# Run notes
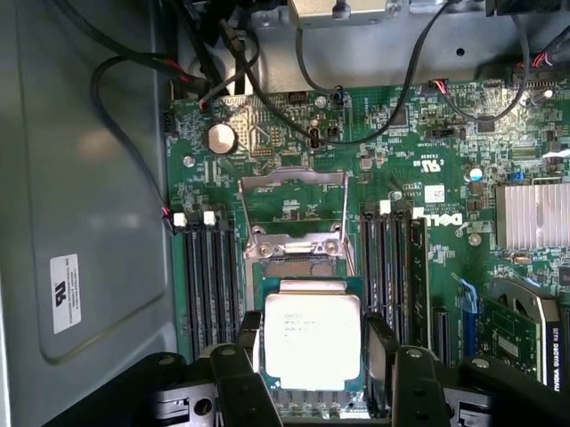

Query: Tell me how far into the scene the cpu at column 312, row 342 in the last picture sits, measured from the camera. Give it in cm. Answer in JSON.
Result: {"estimate_cm": 14.1}
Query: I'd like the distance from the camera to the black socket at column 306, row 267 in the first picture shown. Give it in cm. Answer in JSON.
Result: {"estimate_cm": 24.0}
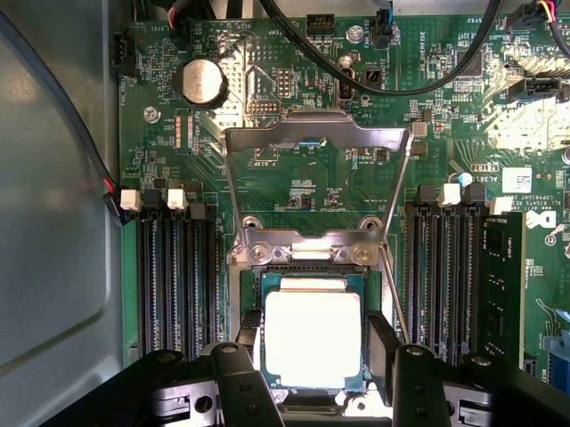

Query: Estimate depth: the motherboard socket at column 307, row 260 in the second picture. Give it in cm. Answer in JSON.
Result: {"estimate_cm": 15.8}
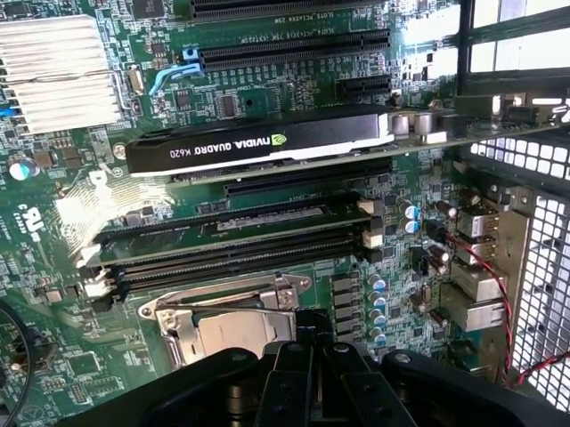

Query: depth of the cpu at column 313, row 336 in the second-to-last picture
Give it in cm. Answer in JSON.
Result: {"estimate_cm": 14.5}
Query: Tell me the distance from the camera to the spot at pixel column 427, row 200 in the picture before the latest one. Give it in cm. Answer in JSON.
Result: {"estimate_cm": 14.3}
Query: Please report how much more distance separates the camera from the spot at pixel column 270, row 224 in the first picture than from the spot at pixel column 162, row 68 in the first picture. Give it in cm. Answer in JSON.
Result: {"estimate_cm": 5.8}
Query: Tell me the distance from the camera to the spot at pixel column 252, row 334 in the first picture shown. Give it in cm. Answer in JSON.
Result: {"estimate_cm": 12.5}
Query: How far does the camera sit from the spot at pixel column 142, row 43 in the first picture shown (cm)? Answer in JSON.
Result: {"estimate_cm": 22.3}
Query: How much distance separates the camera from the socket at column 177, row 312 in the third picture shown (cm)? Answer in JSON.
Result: {"estimate_cm": 20.2}
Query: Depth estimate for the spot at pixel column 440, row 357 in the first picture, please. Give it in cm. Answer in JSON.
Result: {"estimate_cm": 23.4}
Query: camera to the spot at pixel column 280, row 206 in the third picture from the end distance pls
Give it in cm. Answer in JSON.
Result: {"estimate_cm": 24.5}
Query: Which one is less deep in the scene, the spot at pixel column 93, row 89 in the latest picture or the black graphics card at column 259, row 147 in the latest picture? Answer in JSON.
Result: {"estimate": "black graphics card at column 259, row 147 in the latest picture"}
